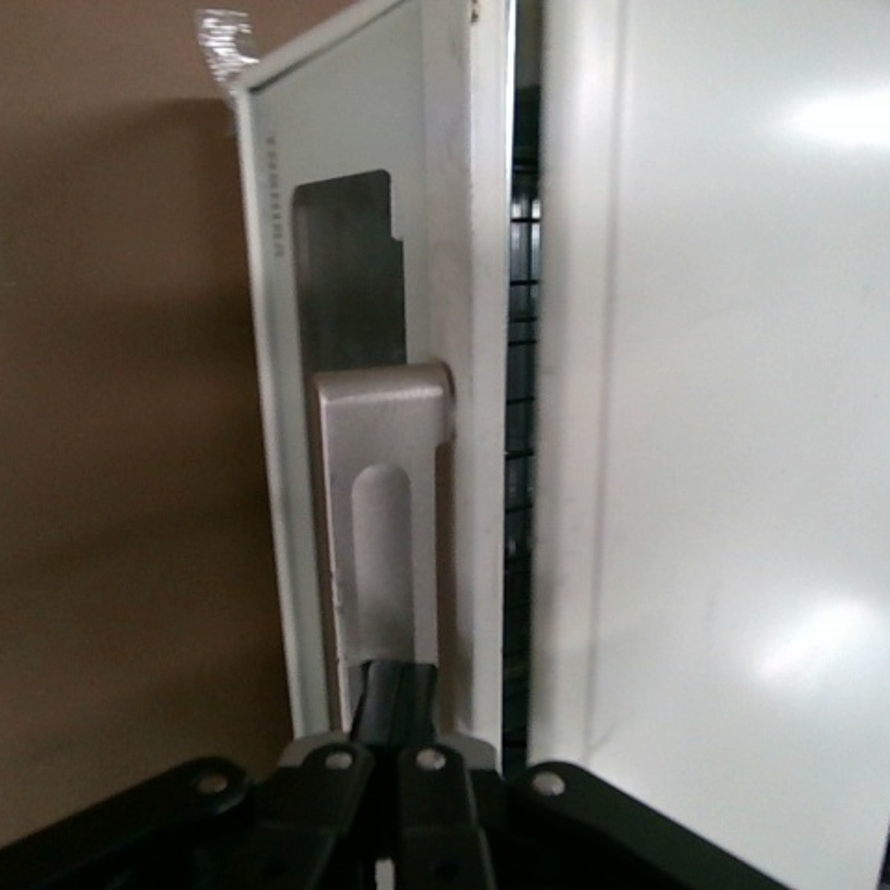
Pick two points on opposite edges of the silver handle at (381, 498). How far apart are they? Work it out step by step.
True size ≈ 6.0 cm
Edge pixels: (381, 368), (381, 657)
Size in the image = 657 - 368 = 289 px
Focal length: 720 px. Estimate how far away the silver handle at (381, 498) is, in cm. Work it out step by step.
Distance = focal length * true size / size in the image = 720 * 6.0 / 289 = 14.9 cm
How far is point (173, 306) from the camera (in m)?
0.293
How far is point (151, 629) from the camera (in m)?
0.318
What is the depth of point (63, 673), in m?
0.301
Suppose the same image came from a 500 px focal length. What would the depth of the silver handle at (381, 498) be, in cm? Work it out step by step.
Distance = focal length * true size / size in the image = 500 * 6.0 / 289 = 10.4 cm
